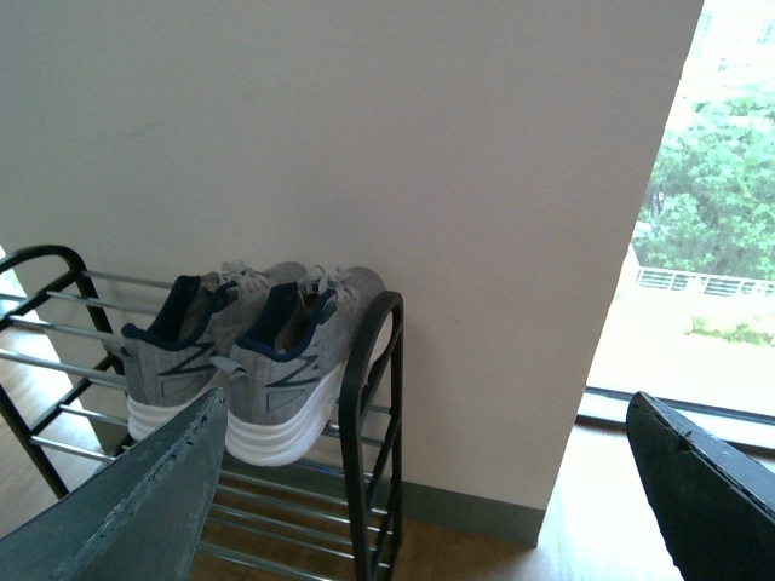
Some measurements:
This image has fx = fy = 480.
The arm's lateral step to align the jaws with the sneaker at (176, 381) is 0.19 metres left.
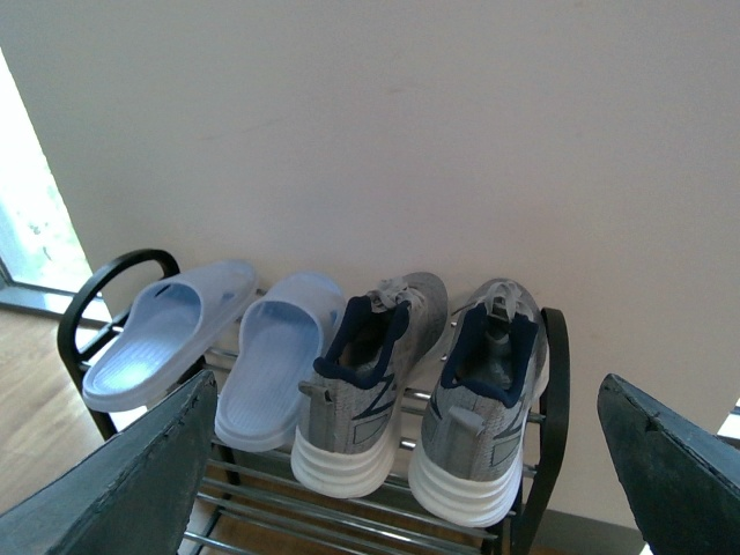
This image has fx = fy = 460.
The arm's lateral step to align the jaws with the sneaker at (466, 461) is 0.06 metres right.
